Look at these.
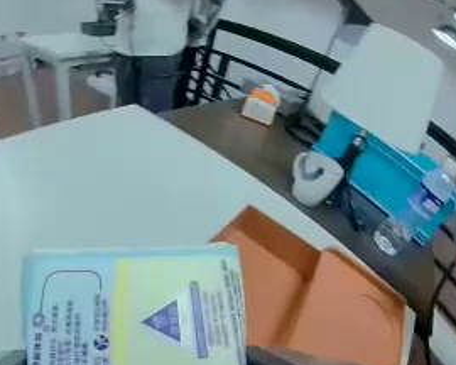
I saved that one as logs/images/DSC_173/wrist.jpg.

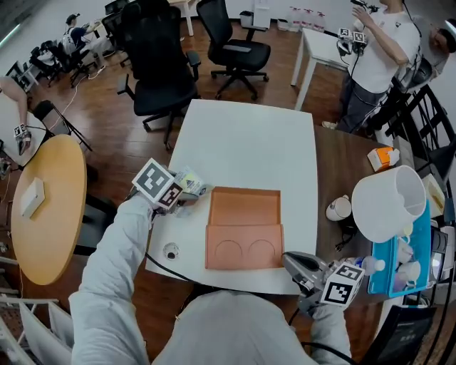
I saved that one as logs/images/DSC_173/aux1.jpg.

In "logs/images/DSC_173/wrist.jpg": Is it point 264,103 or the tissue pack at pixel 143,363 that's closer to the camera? the tissue pack at pixel 143,363
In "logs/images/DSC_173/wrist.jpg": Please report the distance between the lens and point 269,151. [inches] 29.3 inches
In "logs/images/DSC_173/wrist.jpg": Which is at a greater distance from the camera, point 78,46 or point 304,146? point 78,46
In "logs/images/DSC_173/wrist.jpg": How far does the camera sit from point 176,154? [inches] 20.6 inches
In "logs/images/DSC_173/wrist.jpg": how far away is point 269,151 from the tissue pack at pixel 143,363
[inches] 27.8 inches
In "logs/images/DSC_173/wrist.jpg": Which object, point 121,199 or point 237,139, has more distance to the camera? point 237,139
